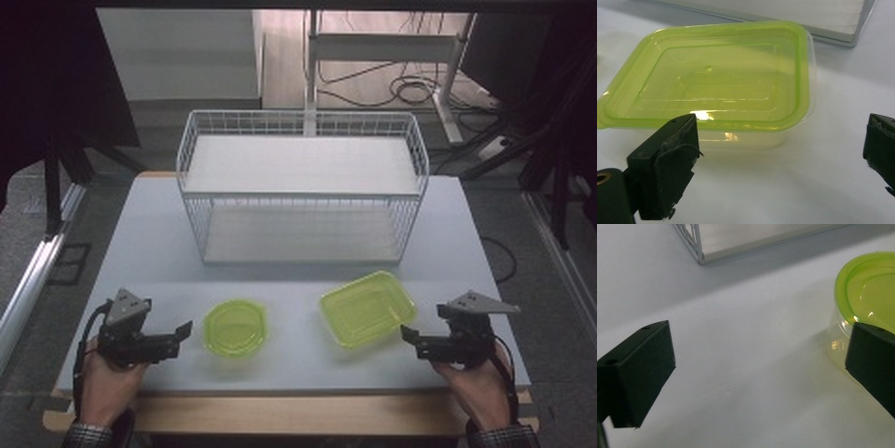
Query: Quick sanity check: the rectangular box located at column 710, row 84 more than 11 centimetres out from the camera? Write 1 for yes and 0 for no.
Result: 1
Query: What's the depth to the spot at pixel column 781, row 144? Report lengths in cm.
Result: 16.4 centimetres
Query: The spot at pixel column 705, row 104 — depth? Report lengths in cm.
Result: 20.2 centimetres
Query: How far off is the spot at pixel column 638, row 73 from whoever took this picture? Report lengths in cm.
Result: 17.7 centimetres
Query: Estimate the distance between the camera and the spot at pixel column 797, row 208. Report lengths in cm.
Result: 13.5 centimetres
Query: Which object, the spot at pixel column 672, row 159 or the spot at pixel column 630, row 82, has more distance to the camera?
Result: the spot at pixel column 630, row 82
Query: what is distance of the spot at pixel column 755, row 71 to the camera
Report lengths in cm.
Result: 21.7 centimetres
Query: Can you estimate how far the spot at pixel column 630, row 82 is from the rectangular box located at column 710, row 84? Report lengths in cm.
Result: 7.3 centimetres
